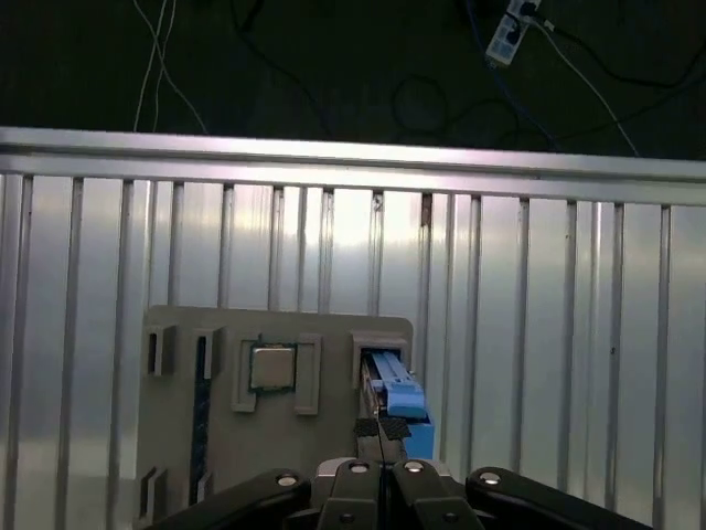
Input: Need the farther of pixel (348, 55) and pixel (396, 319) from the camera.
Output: pixel (348, 55)
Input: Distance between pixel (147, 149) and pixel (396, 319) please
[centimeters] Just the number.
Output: 24.0
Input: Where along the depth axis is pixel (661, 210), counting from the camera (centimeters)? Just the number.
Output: 36.6
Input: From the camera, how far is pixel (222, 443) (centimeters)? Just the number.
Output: 33.5
